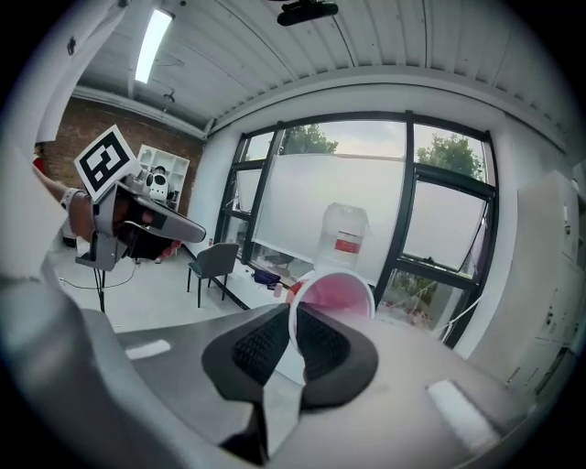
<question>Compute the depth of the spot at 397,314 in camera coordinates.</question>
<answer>1054 millimetres</answer>
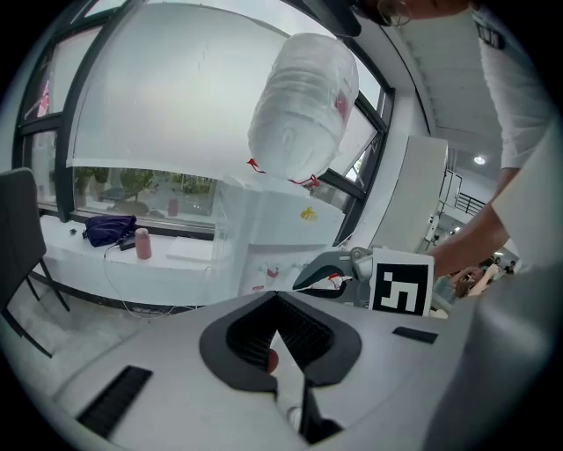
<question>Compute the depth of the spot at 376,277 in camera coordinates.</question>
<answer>114 millimetres</answer>
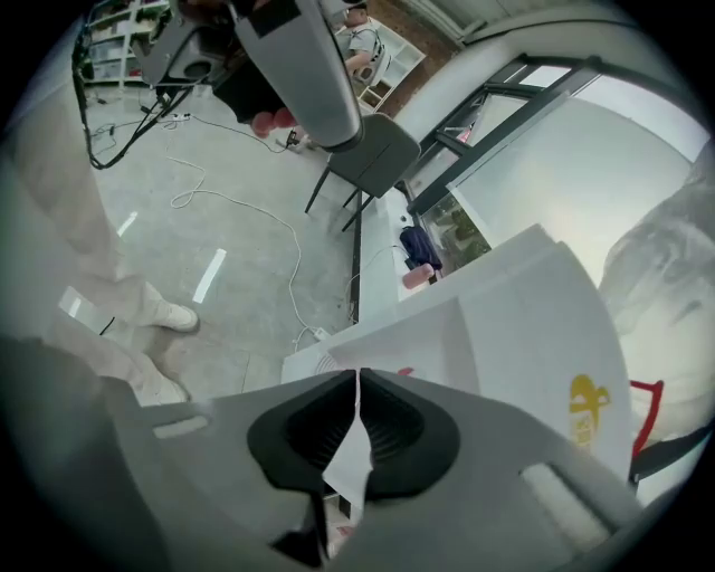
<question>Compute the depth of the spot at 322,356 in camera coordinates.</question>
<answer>350 millimetres</answer>
